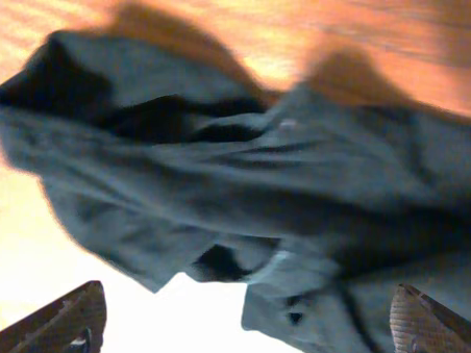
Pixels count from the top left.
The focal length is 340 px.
How far is it from the fingertips to the black garment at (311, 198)?
A. 7.7 centimeters
B. 13.3 centimeters
A
